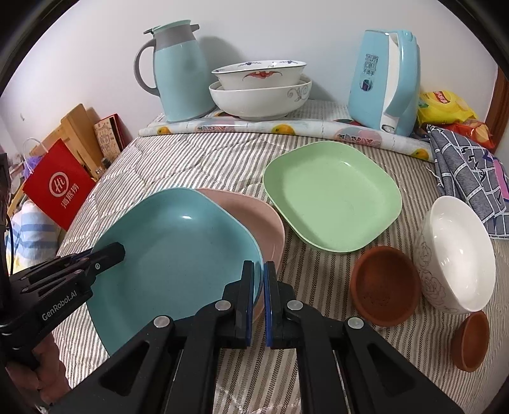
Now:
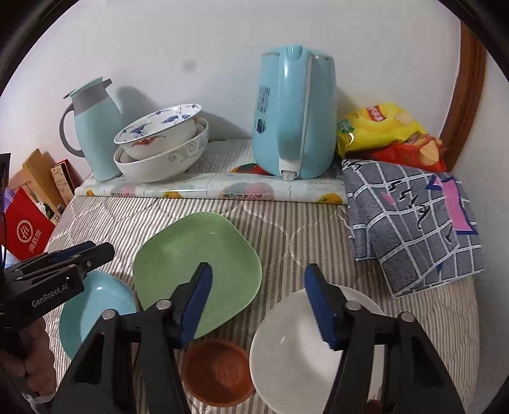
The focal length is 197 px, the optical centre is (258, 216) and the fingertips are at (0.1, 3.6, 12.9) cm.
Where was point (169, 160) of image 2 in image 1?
[287, 95]
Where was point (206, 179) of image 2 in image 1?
[318, 121]
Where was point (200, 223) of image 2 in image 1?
[328, 151]
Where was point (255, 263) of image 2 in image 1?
[394, 189]
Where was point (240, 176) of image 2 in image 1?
[346, 124]
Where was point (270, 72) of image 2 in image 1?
[376, 45]
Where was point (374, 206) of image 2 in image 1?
[458, 157]
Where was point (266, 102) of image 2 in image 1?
[374, 67]
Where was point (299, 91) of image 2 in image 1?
[413, 62]
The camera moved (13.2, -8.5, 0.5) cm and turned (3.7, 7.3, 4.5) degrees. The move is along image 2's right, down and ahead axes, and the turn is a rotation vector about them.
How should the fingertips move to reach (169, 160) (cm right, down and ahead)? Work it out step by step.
In image 1: (287, 95)
Lens distortion: too large to triangulate
Depth by eye ~ 27.2 cm
Right of the camera ~ -13.6 cm
Down from the camera ~ -8.6 cm
From the fingertips = (right, down, depth) - fingertips = (-13.6, -8.6, 27.2) - (0.1, 3.6, 12.9) = (-13.7, -12.2, 14.3) cm
Would closing now pinch that exact spot? no
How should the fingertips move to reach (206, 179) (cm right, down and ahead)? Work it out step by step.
In image 1: (318, 121)
Lens distortion: too large to triangulate
Depth by eye ~ 30.1 cm
Right of the camera ~ -8.2 cm
Down from the camera ~ -5.9 cm
From the fingertips = (right, down, depth) - fingertips = (-8.2, -5.9, 30.1) - (0.1, 3.6, 12.9) = (-8.3, -9.5, 17.2) cm
Would closing now pinch that exact spot? no
